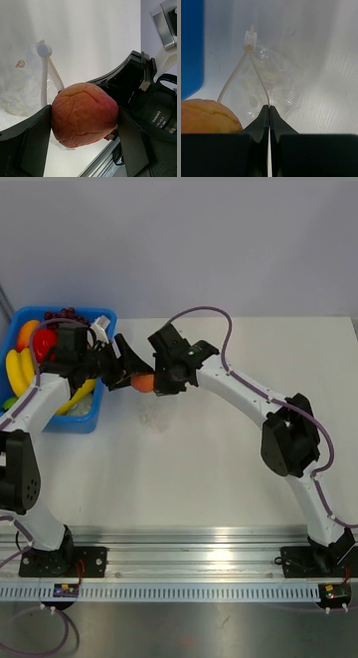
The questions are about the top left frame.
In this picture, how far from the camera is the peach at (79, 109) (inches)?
about 4.8 inches
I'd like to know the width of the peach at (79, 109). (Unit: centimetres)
about 6.2 centimetres
